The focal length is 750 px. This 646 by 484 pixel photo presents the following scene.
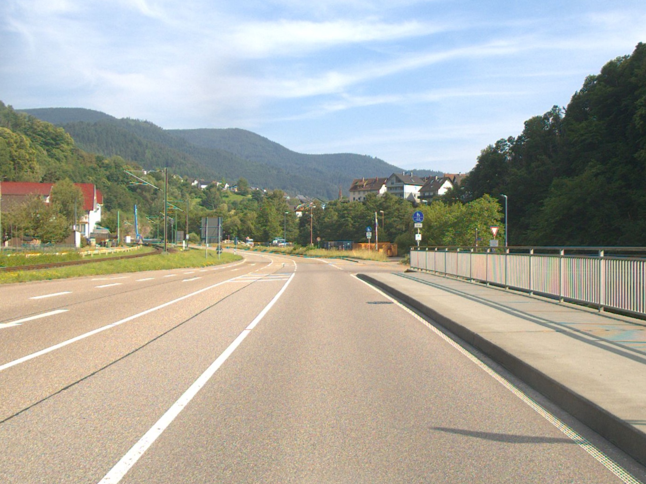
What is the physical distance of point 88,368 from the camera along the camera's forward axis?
9207mm

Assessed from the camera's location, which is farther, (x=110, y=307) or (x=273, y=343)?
(x=110, y=307)

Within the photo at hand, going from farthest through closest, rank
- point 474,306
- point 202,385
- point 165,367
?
point 474,306 > point 165,367 > point 202,385

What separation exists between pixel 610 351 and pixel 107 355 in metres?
6.55

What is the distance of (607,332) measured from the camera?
1106cm

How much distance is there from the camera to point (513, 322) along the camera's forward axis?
1266 cm

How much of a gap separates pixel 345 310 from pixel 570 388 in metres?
10.9

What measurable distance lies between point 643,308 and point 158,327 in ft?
27.8

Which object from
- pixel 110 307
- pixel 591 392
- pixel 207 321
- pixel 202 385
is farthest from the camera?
pixel 110 307

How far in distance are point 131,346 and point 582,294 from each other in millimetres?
9302

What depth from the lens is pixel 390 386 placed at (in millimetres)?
8116

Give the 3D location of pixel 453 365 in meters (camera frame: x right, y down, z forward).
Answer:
(1.65, 1.50, 9.50)

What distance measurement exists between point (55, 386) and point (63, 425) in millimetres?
1792

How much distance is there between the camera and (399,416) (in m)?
6.67

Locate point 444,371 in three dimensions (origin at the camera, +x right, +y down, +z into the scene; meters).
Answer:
(1.47, 1.48, 9.04)

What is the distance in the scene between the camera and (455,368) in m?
9.20

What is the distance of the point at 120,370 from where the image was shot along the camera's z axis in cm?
913

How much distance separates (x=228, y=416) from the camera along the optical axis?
263 inches

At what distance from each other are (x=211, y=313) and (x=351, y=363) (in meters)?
7.73

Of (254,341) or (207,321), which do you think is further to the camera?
(207,321)

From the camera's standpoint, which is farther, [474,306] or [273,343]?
[474,306]

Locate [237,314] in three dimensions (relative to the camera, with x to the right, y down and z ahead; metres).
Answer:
(-1.85, 1.51, 16.45)

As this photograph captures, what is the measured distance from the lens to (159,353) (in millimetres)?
10552
